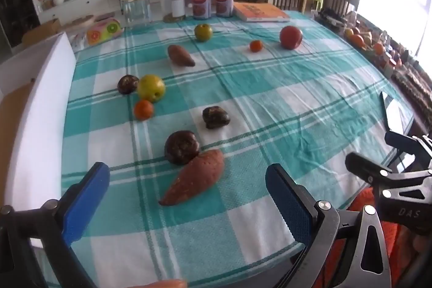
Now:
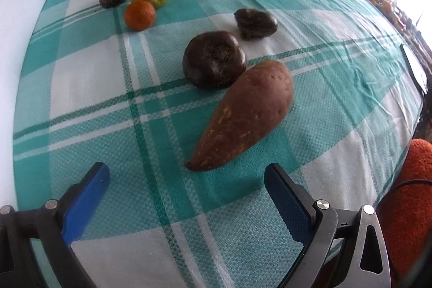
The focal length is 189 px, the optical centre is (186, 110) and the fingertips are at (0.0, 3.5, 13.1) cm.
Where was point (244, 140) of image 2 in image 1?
[186, 193]
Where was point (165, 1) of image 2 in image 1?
[161, 97]
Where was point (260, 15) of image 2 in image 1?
[216, 115]
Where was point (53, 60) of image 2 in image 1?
[87, 130]
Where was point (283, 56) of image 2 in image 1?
[233, 140]
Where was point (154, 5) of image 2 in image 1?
[153, 102]
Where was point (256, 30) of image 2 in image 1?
[214, 124]
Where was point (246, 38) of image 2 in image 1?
[208, 128]
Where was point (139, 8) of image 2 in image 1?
[142, 107]
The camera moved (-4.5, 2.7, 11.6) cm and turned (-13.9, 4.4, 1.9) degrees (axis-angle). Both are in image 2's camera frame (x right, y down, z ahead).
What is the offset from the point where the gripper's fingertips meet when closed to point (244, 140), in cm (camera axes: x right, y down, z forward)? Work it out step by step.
Same point in image 1: (186, 193)
Lens distortion: small
Without the rotation = (186, 193) rotated by (13.9, -4.4, -1.9) degrees = (174, 143)
Parallax in x = 174 - 244 = -70 px
Pixels from centre = 174 - 186 = -12 px
Depth = (focal length * move right - pixels from centre * move ahead) / parallax = (189 * (-4.5) - (-12) * 11.6) / (-70) = (-850.5 - (-139.2)) / (-70) = -711.3 / (-70) = 10.2 cm
Right of the camera: about 3.3 cm
Down from the camera: about 1.7 cm
From the fingertips = (right, down, depth) - fingertips = (3.3, 1.7, 10.2) - (0.0, 3.5, 13.1) = (3.3, -1.8, -2.9) cm
Between the fingers? no
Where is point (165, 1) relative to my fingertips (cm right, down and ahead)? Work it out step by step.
Same point in image 1: (161, 97)
Lens distortion: too large to triangulate
Depth by eye: about 19.5 cm
Right of the camera: about -2.4 cm
Down from the camera: about -12.7 cm
From the fingertips = (right, down, depth) - fingertips = (-2.4, -12.7, 19.5) - (0.0, 3.5, 13.1) = (-2.4, -16.2, 6.4) cm
Between the fingers? no
